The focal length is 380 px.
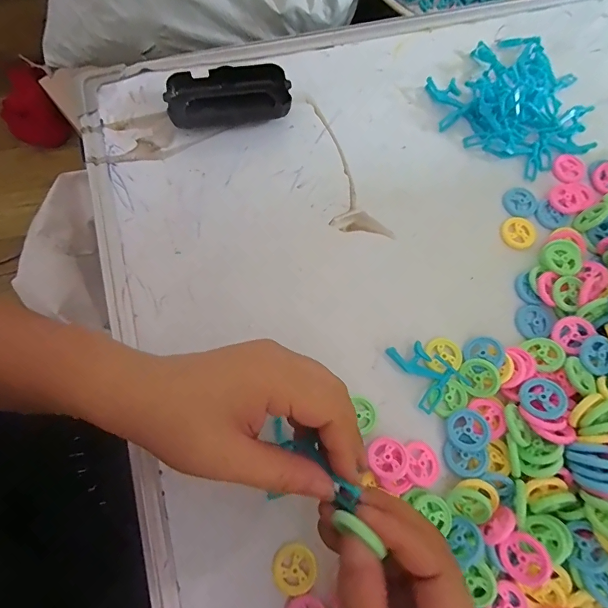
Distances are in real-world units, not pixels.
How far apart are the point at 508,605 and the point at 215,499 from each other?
1.532 ft

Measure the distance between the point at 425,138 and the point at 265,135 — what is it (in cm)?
15.7

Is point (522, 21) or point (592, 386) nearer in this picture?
point (592, 386)

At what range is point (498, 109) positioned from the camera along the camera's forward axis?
35.8 centimetres

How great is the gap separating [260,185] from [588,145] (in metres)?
0.320

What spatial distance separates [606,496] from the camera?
10.29 inches

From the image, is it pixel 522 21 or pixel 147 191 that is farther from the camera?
pixel 522 21

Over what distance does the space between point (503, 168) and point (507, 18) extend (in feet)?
0.643

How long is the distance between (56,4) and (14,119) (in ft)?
1.620

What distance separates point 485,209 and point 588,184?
10.7 cm

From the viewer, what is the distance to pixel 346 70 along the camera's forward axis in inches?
15.14

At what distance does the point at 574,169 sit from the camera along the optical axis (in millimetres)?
372

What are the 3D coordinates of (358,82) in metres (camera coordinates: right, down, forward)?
(0.054, -0.224, 0.379)

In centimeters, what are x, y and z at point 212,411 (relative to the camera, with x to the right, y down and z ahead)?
(-4.9, 5.7, 20.4)

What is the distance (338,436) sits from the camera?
20.2 centimetres

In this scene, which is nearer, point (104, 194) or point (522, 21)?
point (104, 194)

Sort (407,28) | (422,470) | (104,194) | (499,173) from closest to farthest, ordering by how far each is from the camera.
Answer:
1. (422,470)
2. (104,194)
3. (499,173)
4. (407,28)

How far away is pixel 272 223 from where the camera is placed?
339 mm

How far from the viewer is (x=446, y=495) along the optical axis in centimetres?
28.6

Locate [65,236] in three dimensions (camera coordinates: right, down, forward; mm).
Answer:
(-353, -100, 545)

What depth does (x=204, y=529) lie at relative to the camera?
1.981ft

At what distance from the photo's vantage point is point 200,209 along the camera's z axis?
1.092 feet

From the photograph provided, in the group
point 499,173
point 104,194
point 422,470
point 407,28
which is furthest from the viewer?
point 407,28
